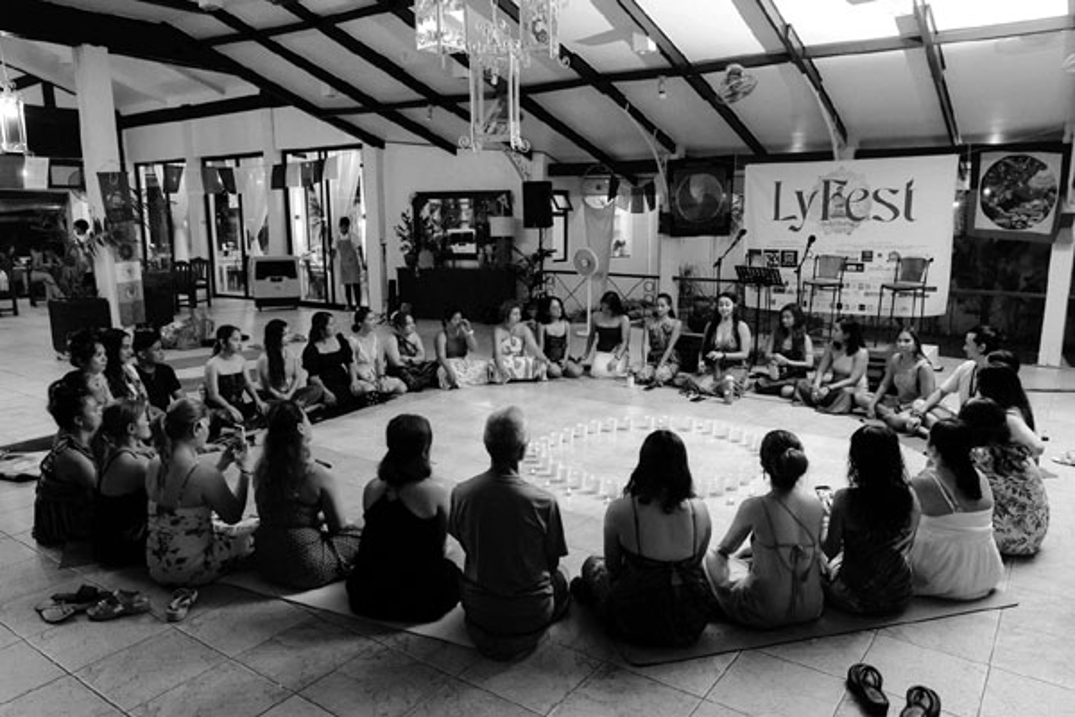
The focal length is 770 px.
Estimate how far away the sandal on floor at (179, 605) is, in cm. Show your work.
Endpoints: (189, 588), (172, 622)
True size ≈ 15.8 cm
Size in pixels = √((189 − 172)² + (622 − 588)²) = 38 px
Distance from the camera = focal length × true size ÷ size in pixels = 770 × 15.8 ÷ 38 = 320.2 cm
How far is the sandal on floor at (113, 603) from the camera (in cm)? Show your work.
Endpoints: (85, 613), (149, 599)
True size ≈ 26.8 cm
Size in pixels = √((149 − 85)² + (613 − 599)²) = 66 px
Distance from the camera = focal length × true size ÷ size in pixels = 770 × 26.8 ÷ 66 = 312.7 cm
